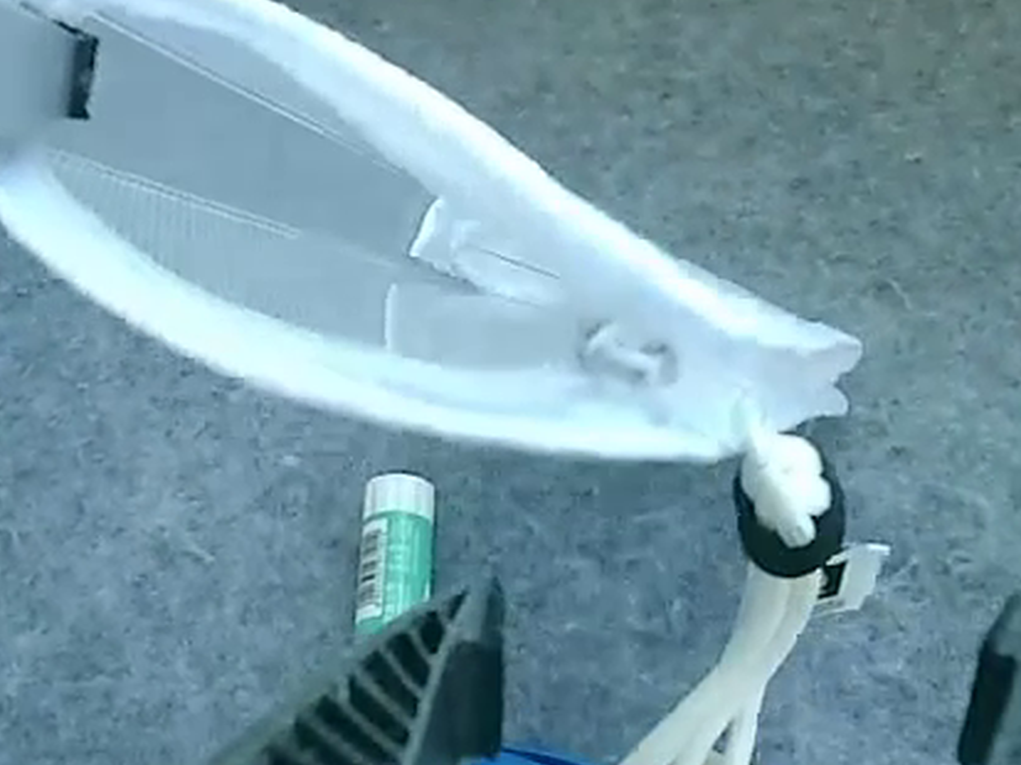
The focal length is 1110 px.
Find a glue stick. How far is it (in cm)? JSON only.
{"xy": [390, 549], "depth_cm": 29.7}
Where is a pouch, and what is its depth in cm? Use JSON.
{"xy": [341, 277], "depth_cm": 15.4}
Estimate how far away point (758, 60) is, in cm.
38.6
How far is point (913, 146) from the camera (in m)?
0.355
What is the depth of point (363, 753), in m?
0.097
